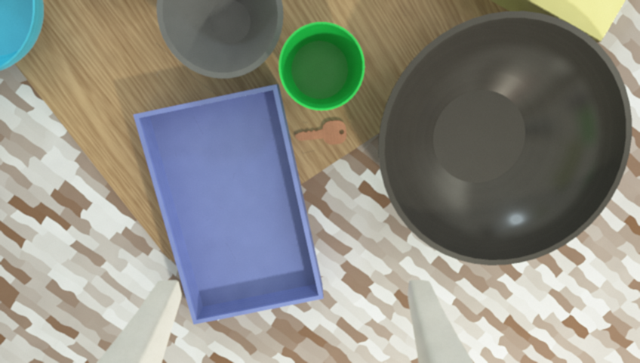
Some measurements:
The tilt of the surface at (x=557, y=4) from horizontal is 0 deg.
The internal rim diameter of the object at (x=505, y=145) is 169 millimetres.
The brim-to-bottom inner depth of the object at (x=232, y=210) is 23 millimetres.
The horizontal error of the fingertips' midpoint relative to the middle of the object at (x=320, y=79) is 66 millimetres.
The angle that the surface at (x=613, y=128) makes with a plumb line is 18 deg.
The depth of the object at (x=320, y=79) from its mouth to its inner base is 64 millimetres.
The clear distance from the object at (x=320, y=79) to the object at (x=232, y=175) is 9 millimetres.
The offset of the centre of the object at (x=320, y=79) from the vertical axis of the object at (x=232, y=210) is 126 millimetres.
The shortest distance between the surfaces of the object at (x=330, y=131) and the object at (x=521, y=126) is 39 millimetres.
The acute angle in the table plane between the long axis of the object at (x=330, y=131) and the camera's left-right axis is 6 deg.
